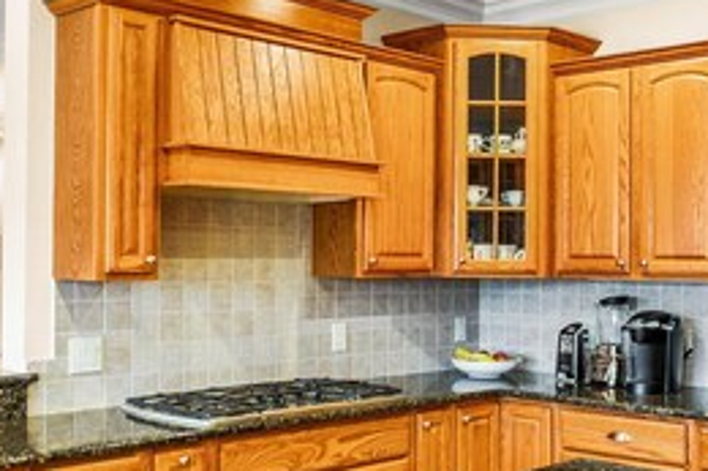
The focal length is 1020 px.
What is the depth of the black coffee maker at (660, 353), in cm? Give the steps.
Edge pixels: (655, 309), (655, 396)
Real span ≈ 36.4 cm
Span in the image = 396 − 309 = 87 px
Depth = focal length × real span / span in the image = 1020 × 36.4 / 87 = 426.8 cm
